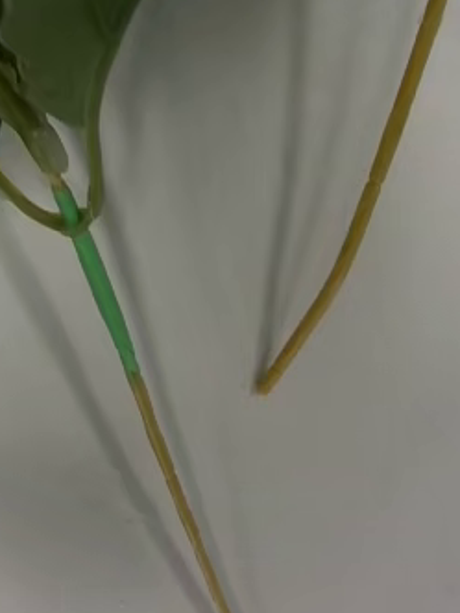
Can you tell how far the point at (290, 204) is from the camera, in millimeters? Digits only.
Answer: 154
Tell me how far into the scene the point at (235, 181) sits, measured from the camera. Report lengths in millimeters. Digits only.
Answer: 148
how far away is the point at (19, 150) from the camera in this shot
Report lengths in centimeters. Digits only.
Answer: 13.1
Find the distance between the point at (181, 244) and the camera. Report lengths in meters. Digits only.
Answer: 0.150
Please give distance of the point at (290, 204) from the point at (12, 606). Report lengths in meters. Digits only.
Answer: 0.114
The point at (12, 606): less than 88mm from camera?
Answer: no
